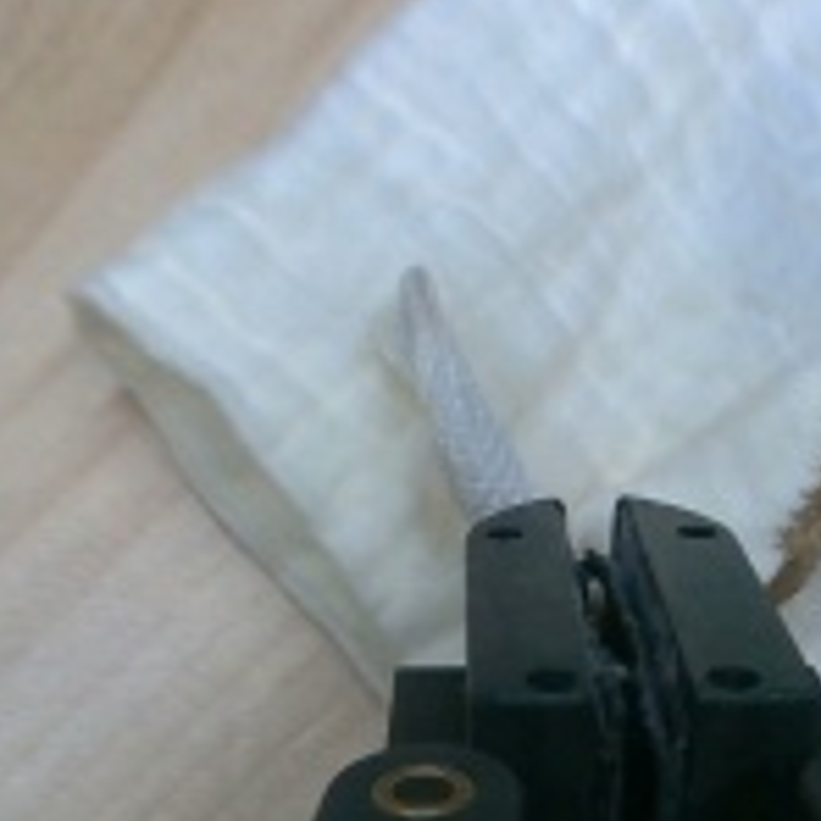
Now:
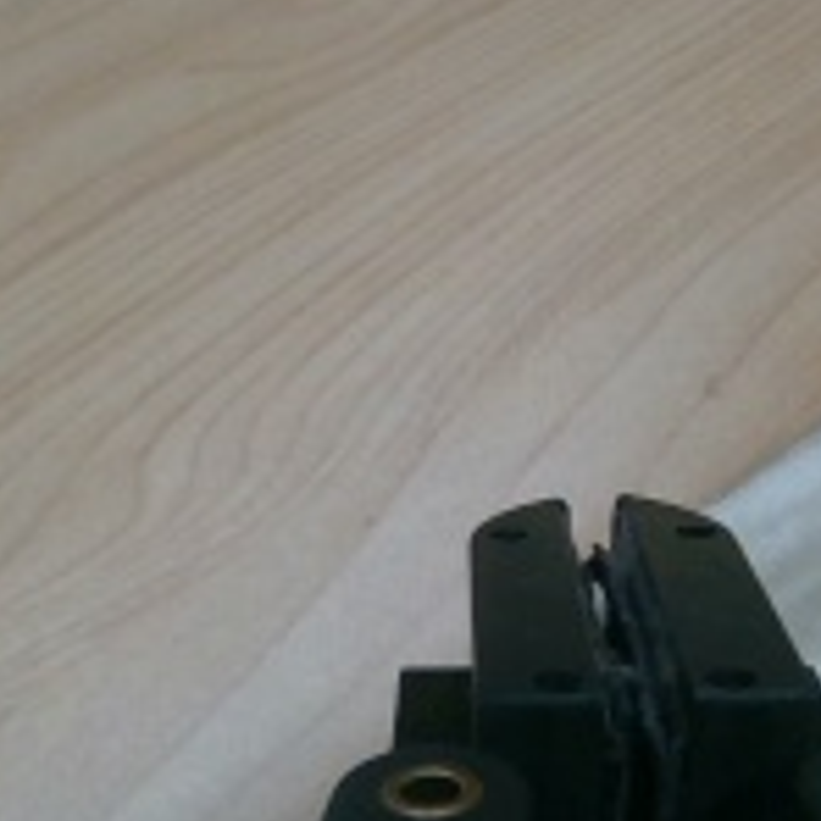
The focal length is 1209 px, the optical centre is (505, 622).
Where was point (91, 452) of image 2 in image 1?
out of view
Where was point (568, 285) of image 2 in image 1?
out of view
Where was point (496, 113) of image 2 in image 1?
out of view
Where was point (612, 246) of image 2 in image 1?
out of view
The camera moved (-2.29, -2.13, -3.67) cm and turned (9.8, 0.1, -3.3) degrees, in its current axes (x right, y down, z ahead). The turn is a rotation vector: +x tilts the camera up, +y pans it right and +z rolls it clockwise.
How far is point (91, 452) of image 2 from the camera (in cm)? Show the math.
Match in image 1: out of view, so can't triangulate
Estimated depth: about 19.3 cm
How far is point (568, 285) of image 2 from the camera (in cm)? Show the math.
Match in image 1: out of view, so can't triangulate
Estimated depth: about 21.2 cm
